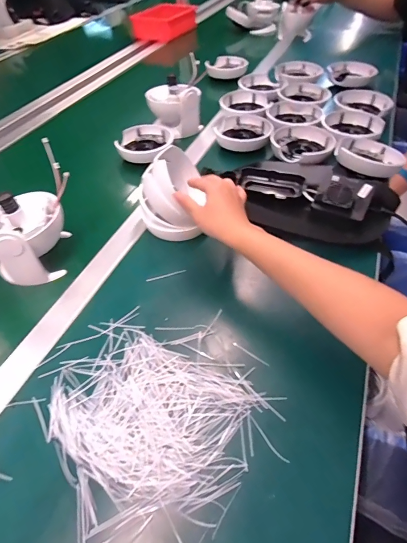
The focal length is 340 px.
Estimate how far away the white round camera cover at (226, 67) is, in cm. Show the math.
Opposite edges: (204, 64), (248, 64)
Real size ≈ 13.1 cm
Size in pixels = 248 − 204 = 44 px
Depth = focal length × real size / size in pixels = 340 × 13.1 / 44 = 101.2 cm
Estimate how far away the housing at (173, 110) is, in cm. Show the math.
Opposite edges: (175, 76), (175, 138)
Real size ≈ 13.9 cm
Size in pixels = 138 − 76 = 62 px
Depth = focal length × real size / size in pixels = 340 × 13.9 / 62 = 76.2 cm
